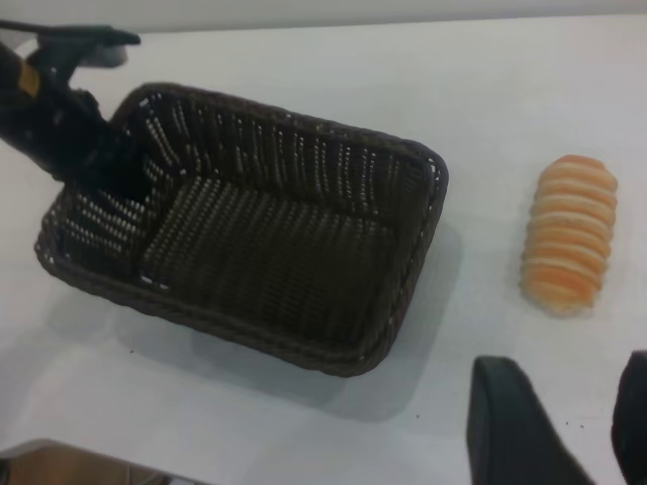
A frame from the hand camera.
> Out of the bread and the basket, which is closer in?
bread
> The bread length (centimetres)? Digits only.
13.6
